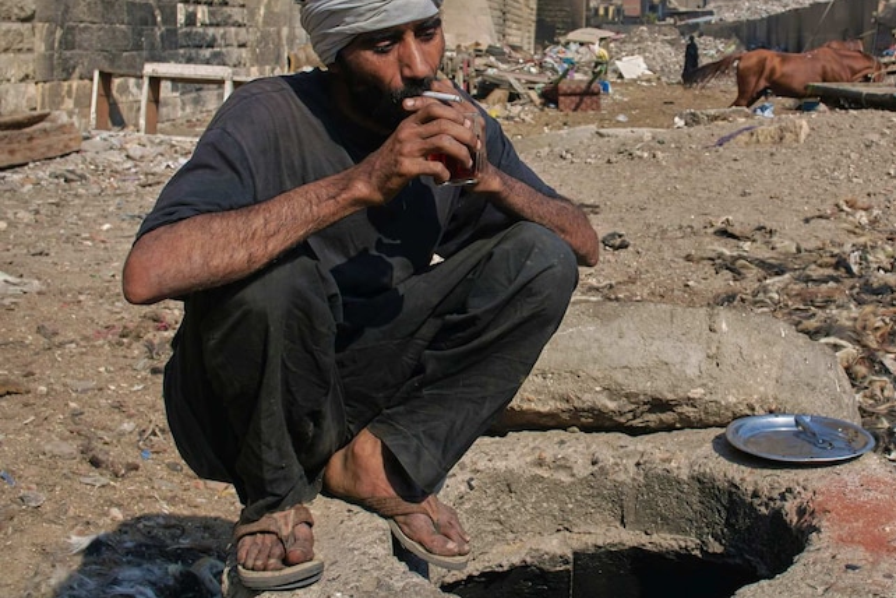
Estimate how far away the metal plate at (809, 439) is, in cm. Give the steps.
Edges: (725, 436), (875, 442)
Real size ≈ 36.0 cm
Size in the image = √((875 - 725)² + (442 - 436)²) = 150 px
Focal length ≈ 1140 px
Depth = focal length · real size / size in the image = 1140 · 36.0 / 150 = 273.6 cm
